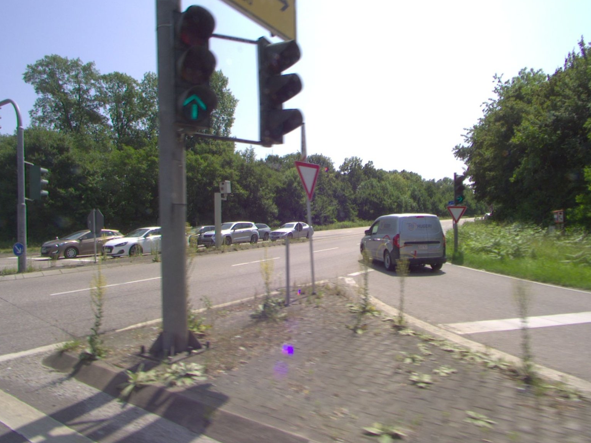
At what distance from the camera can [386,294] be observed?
316 inches

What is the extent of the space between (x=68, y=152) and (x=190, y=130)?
42.5m

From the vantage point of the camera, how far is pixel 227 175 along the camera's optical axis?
143 ft

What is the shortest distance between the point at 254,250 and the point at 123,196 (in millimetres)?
25086

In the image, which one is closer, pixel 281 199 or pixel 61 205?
pixel 61 205

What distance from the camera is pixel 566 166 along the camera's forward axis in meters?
21.9

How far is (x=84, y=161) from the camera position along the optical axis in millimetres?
39315

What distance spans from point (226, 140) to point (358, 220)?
73.3 m

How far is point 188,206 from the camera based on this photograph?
418cm

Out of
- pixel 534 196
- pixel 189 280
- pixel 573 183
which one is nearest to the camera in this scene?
pixel 189 280

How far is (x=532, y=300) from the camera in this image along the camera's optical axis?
753 cm

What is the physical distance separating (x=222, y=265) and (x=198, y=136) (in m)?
10.1

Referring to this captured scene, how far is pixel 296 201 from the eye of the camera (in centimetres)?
6103

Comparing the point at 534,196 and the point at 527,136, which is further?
the point at 534,196

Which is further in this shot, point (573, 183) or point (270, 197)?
point (270, 197)

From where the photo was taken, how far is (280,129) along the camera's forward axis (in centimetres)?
437

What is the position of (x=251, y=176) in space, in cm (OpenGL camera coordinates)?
(-571, 566, -4932)

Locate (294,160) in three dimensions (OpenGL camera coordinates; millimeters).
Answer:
(-4, 1067, -6849)

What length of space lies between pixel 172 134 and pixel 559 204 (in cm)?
2344

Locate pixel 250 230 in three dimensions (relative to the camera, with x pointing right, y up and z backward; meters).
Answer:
(-3.03, -0.55, -25.41)

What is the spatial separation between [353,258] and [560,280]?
7980 mm

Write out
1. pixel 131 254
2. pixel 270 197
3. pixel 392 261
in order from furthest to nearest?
pixel 270 197, pixel 131 254, pixel 392 261

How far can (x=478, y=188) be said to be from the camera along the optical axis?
32802 millimetres
